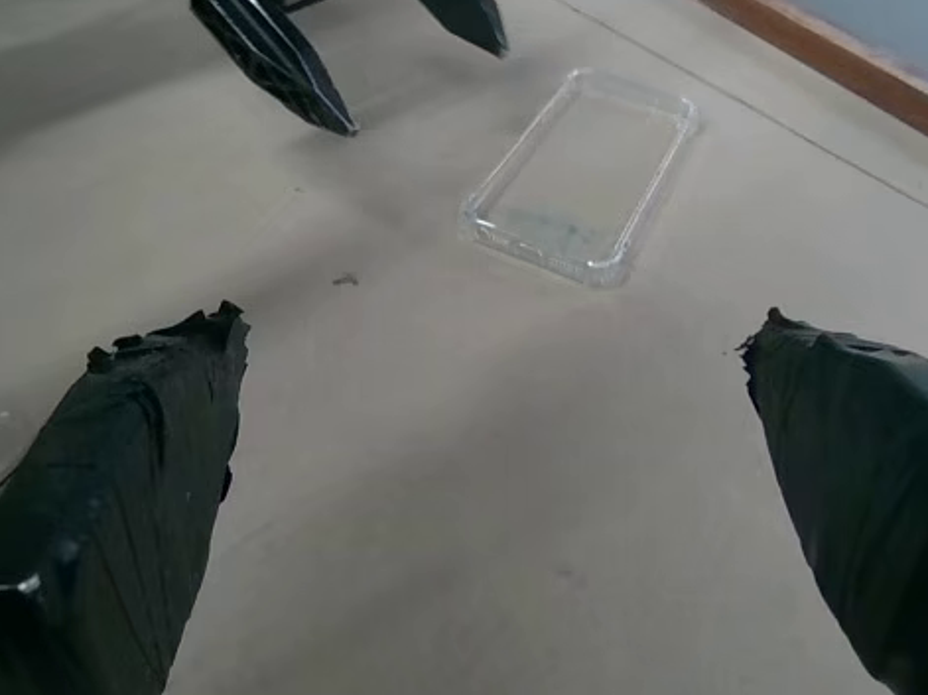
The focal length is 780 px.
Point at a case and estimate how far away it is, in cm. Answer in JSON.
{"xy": [582, 176], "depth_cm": 29.6}
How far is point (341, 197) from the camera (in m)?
0.290
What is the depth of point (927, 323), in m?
0.247
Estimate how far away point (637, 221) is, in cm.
28.0
